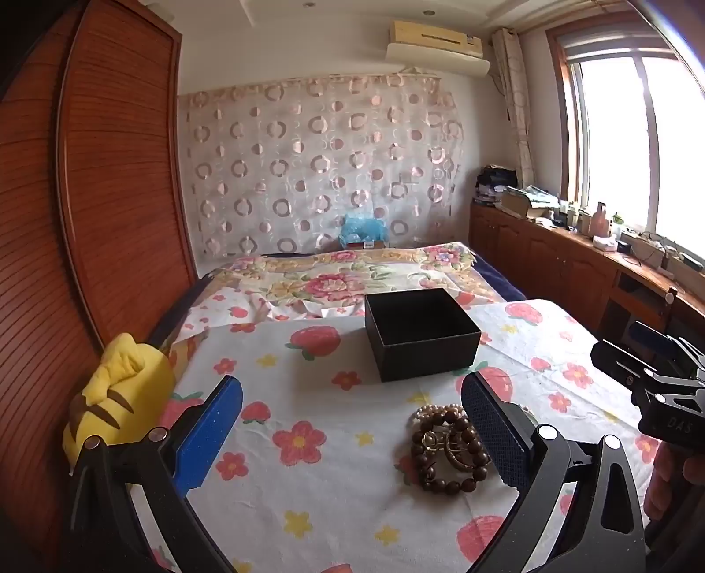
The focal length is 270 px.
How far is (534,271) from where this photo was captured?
1.473 m

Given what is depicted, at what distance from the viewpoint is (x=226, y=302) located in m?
1.001

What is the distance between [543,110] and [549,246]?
47.14 inches

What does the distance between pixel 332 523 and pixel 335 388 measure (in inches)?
6.56

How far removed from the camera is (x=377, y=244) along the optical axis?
2.029m

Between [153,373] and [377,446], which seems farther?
[153,373]

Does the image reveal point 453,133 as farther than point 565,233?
Yes

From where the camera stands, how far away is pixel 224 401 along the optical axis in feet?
0.293

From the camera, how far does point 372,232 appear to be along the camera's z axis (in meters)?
2.112

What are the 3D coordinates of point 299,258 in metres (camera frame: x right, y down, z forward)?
(-0.298, -0.231, 1.504)

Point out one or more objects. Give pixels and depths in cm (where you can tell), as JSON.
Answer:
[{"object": "yellow plush toy", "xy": [119, 397]}, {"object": "strawberry-print cloth", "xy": [309, 388], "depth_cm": 31.5}, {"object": "floral bedspread", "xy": [353, 273], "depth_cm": 133.1}, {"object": "bead bracelet", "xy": [445, 454]}, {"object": "gold ring", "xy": [430, 439]}, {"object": "open black box", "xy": [421, 333], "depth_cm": 39.5}]

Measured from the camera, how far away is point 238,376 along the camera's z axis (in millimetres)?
334

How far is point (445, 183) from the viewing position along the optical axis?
202.1 centimetres

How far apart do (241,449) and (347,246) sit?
1.863 metres

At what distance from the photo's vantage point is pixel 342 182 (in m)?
1.997

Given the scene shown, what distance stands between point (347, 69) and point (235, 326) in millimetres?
2172

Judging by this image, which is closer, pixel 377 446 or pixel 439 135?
pixel 377 446

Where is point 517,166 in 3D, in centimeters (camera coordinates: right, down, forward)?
(136.3, -110.0, 173.6)
